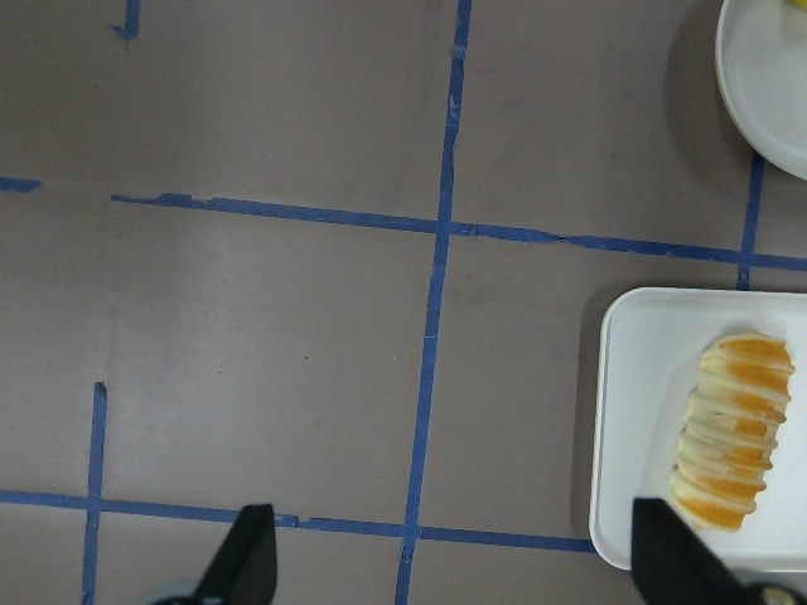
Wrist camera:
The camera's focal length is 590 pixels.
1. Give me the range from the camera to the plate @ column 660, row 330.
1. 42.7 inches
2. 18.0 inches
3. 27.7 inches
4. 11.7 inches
2
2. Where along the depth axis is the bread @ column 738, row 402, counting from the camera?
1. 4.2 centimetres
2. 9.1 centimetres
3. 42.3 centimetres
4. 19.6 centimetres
3
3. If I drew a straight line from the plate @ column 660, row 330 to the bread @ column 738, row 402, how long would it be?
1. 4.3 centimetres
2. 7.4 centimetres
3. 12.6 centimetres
2
